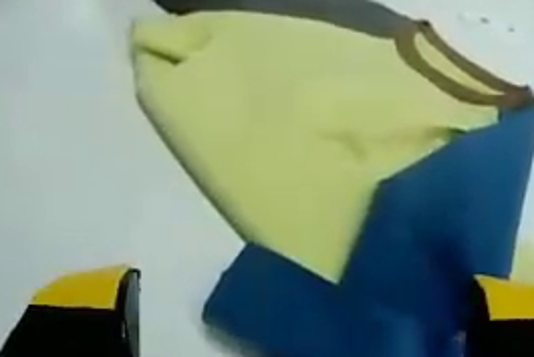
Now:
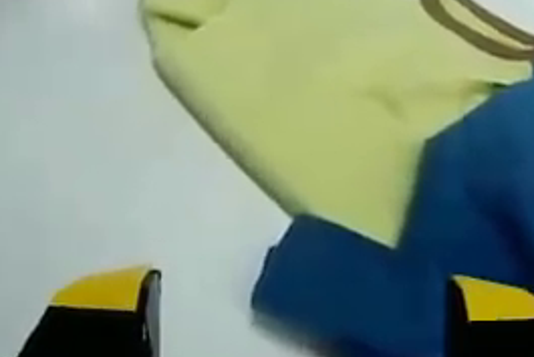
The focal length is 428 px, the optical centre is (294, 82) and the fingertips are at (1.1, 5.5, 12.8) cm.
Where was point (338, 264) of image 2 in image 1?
[283, 291]
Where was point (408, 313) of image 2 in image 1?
[343, 337]
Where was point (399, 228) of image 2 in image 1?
[343, 264]
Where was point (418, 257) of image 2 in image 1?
[357, 291]
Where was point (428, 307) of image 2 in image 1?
[358, 334]
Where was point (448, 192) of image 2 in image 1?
[394, 232]
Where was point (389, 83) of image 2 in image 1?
[354, 124]
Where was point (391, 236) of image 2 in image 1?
[334, 272]
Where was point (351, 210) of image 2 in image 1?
[300, 244]
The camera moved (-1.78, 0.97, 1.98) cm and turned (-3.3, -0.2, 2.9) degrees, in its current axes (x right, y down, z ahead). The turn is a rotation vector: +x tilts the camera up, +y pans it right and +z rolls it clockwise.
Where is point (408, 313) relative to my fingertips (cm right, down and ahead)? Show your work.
Match in image 1: (343, 337)
Lens distortion: too large to triangulate
Estimated depth: about 13.7 cm
Right of the camera: about 4.2 cm
Down from the camera: about 8.5 cm
From the fingertips = (right, down, depth) - fingertips = (4.2, 8.5, 13.7) - (1.1, 5.5, 12.8) = (3.1, 3.0, 0.9) cm
Is that point where the fingertips would close? no
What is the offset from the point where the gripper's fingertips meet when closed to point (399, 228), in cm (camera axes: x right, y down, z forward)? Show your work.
Match in image 1: (343, 264)
Lens distortion: too large to triangulate
Estimated depth: about 18.6 cm
Right of the camera: about 4.9 cm
Down from the camera: about 6.8 cm
From the fingertips = (right, down, depth) - fingertips = (4.9, 6.8, 18.6) - (1.1, 5.5, 12.8) = (3.8, 1.3, 5.8) cm
Is that point where the fingertips would close? no
